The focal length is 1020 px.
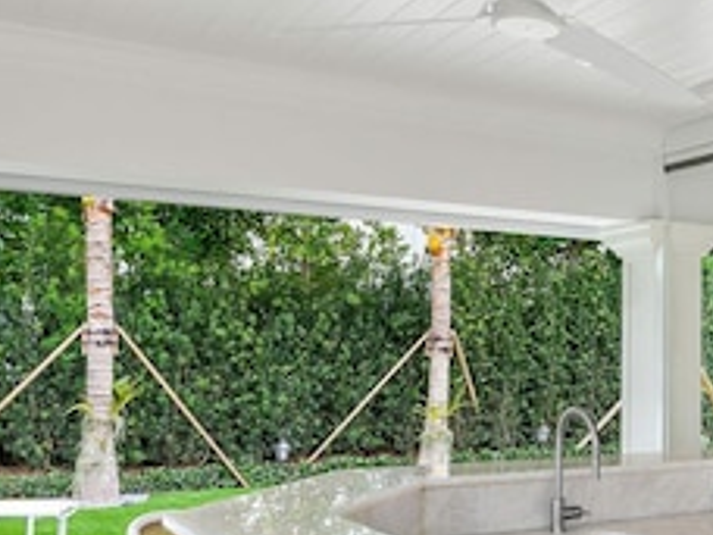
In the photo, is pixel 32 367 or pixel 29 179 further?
pixel 32 367

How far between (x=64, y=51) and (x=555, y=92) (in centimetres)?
196

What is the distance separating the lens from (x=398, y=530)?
3.09 metres

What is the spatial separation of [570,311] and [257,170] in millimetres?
5983

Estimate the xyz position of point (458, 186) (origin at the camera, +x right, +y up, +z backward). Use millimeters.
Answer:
(493, 377, -4841)

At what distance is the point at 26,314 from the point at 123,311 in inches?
29.9

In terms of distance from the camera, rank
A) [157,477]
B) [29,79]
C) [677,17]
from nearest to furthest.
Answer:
[677,17]
[29,79]
[157,477]

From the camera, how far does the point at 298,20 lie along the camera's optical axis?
12.6 feet

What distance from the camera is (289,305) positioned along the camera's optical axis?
31.7ft

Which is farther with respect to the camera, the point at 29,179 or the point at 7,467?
the point at 7,467

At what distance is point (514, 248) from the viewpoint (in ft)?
32.6

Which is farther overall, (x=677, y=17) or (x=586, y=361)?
(x=586, y=361)

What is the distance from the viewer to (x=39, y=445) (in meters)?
9.41

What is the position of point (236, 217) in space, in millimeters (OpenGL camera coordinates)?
(-1026, 435, -10035)

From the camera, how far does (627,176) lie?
521cm

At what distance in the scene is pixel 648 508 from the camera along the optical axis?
11.3ft

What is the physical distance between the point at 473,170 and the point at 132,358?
17.5 feet

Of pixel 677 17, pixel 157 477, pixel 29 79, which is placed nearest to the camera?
pixel 677 17

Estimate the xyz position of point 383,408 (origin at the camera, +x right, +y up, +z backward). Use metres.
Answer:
(0.29, -1.35, -9.81)

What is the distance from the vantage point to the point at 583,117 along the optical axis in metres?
4.97

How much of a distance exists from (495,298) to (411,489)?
22.2ft

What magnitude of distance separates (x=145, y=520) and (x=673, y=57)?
2476mm

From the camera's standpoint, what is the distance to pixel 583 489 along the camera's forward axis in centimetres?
338
